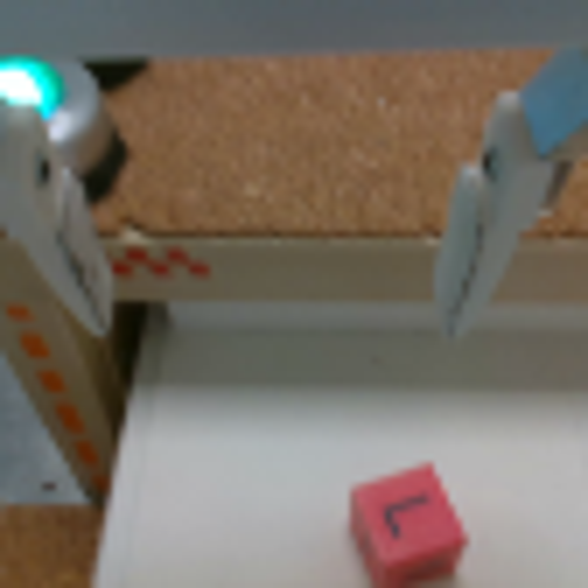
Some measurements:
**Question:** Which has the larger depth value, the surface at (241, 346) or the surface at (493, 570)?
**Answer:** the surface at (241, 346)

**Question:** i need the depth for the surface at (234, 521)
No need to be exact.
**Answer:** approx. 32 centimetres

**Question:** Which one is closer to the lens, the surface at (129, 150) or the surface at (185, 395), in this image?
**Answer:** the surface at (129, 150)

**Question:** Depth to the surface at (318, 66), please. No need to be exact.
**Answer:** approx. 35 centimetres

